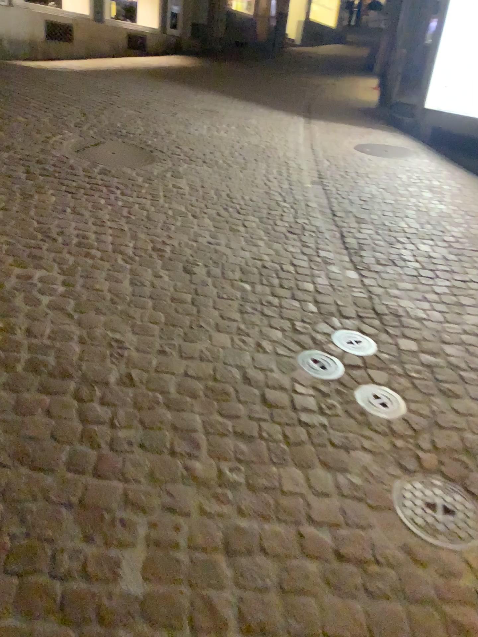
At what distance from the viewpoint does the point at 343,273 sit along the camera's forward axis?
307cm

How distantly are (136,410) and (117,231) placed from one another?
58.0 inches

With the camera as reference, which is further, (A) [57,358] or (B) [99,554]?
(A) [57,358]

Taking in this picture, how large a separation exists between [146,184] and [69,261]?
137cm

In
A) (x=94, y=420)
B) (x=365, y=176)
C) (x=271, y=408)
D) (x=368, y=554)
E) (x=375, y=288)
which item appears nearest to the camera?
(x=368, y=554)

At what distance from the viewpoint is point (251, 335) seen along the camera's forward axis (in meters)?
2.33

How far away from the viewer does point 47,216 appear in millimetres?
2986

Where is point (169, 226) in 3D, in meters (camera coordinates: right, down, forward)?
(-0.42, -0.52, 3.20)

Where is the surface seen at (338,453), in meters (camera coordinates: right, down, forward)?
(0.34, 0.48, 1.80)

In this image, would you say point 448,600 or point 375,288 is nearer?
point 448,600

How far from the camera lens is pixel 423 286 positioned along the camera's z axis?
10.1 ft

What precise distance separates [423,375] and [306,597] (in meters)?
1.24

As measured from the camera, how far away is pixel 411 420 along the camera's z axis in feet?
6.64

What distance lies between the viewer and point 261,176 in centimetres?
448

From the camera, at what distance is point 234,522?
1.49m

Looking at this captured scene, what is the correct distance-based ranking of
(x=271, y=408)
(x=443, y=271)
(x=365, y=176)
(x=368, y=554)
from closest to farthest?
(x=368, y=554)
(x=271, y=408)
(x=443, y=271)
(x=365, y=176)

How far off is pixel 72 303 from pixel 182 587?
1.35 m

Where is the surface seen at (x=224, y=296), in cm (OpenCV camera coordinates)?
(-7, -8, 259)

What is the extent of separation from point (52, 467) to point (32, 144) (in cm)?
327

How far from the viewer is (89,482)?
151cm

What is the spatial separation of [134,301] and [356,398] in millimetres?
1058

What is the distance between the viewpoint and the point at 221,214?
356 centimetres

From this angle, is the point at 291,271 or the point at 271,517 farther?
the point at 291,271
